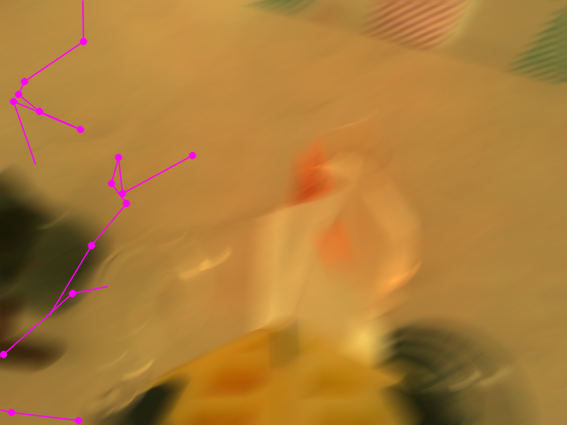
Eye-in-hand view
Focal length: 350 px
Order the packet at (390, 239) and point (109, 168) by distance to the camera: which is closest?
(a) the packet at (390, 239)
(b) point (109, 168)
a
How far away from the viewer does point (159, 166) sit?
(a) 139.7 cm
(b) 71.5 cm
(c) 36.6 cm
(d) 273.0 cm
c
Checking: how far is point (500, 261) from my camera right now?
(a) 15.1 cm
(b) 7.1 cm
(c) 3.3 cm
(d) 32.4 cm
d
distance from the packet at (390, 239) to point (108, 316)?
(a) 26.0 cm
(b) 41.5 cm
a
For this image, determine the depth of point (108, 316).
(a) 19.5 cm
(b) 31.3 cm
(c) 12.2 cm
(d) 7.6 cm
b
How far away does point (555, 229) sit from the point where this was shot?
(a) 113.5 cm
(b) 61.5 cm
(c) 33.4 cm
c
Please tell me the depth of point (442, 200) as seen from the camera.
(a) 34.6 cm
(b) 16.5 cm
a
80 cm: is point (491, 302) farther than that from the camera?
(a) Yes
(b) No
b
